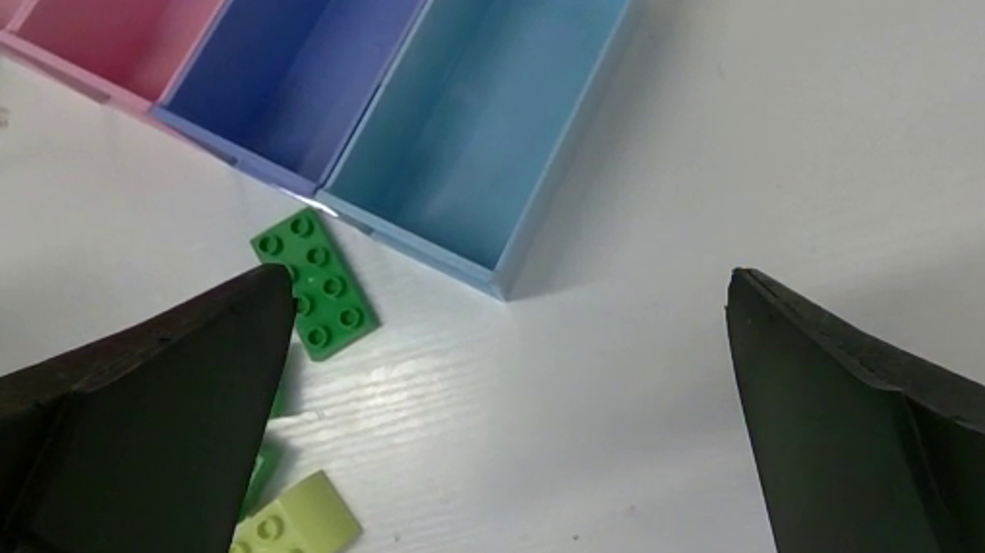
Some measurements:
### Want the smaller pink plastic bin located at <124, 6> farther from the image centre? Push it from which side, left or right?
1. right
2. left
1.

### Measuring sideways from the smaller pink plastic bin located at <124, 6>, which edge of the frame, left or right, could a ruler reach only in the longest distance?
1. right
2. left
1.

